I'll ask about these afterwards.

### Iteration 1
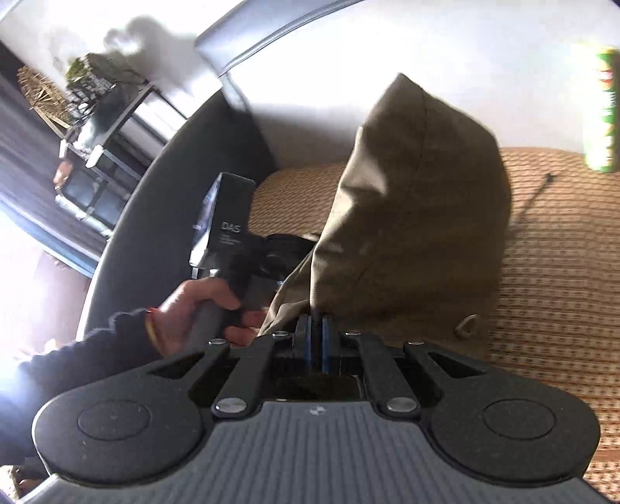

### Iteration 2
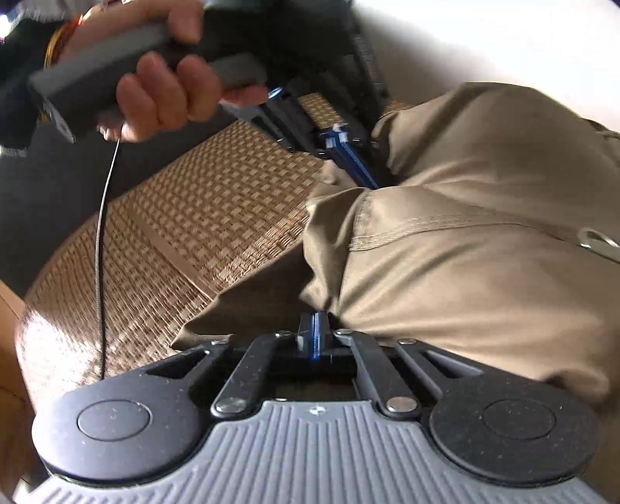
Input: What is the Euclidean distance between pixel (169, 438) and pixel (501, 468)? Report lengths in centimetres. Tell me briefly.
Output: approx 6.9 cm
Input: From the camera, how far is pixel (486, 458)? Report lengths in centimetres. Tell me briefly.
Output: Close to 4.1 cm.
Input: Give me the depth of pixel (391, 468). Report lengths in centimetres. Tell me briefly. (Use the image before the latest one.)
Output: Roughly 4.1 cm from the viewpoint.
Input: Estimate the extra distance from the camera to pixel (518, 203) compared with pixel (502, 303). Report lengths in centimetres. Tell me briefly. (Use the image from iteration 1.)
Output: The gap is 4.6 cm.
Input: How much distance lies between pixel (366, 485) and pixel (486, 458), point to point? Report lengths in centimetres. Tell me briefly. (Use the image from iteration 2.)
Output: ~2.5 cm
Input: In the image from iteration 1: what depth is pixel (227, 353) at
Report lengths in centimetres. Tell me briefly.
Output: 8.8 cm or so.
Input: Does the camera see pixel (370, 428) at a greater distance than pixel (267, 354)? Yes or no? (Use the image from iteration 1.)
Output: no
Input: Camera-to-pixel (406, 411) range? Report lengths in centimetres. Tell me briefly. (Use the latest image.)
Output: Roughly 5.6 cm.
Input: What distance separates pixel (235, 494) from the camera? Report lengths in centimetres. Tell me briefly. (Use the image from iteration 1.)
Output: It's about 3.5 cm away.
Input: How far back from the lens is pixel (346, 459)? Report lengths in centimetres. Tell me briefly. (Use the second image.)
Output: 4.6 cm from the camera.
